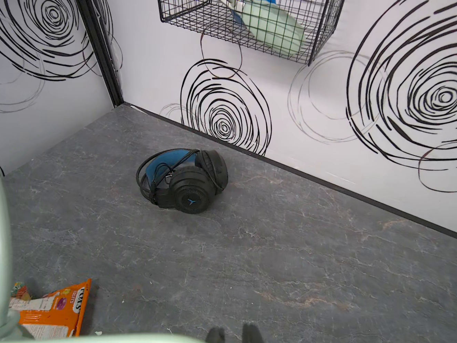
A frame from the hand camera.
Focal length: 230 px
Horizontally in the image, which side of the gripper is the black headphones on?
1) left
2) right
Answer: 1
As seen in the frame, on which horizontal side of the fingertips is the orange snack packet?
1) right
2) left
Answer: 2
To get the black headphones onto the orange snack packet, is the required image direction down or up?
1) up
2) down
Answer: 2
moving the gripper 0.1 m forward: do the fingertips end up past the orange snack packet?
1) Yes
2) No
Answer: 2
